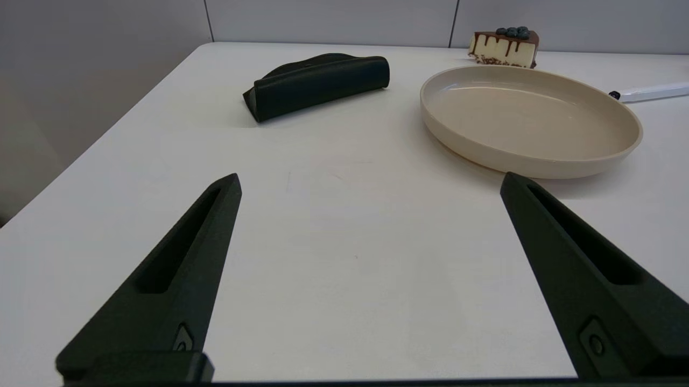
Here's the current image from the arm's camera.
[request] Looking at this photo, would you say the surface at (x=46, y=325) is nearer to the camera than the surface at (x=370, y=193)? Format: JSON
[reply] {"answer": true}
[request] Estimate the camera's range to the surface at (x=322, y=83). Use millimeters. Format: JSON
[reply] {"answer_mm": 396}
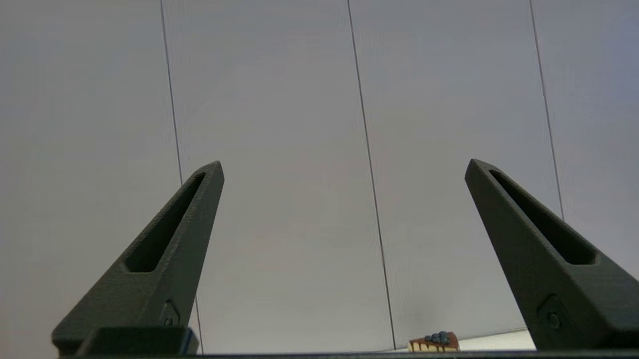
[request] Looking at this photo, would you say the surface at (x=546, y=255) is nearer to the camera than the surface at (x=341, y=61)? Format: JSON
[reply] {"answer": true}
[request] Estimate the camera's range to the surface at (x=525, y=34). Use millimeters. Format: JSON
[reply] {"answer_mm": 653}
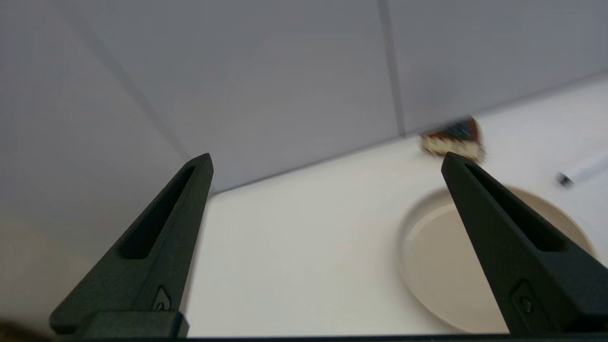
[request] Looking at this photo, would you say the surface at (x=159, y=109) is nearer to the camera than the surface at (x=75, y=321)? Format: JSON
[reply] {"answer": false}
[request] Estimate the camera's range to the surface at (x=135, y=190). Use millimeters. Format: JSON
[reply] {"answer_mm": 592}
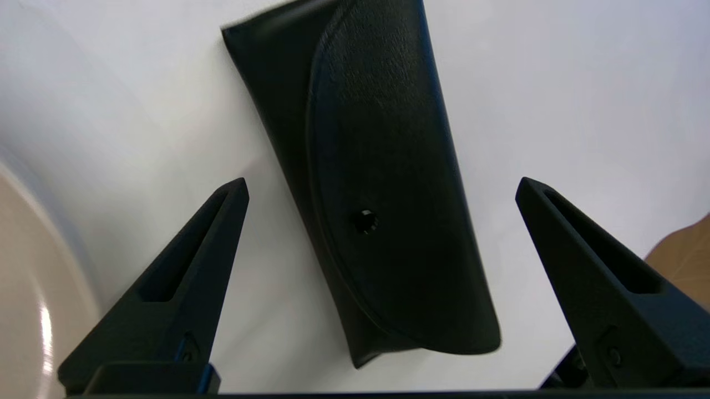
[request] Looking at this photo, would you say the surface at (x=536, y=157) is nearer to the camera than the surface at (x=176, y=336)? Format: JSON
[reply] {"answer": false}
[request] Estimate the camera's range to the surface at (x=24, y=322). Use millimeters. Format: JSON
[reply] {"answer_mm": 125}
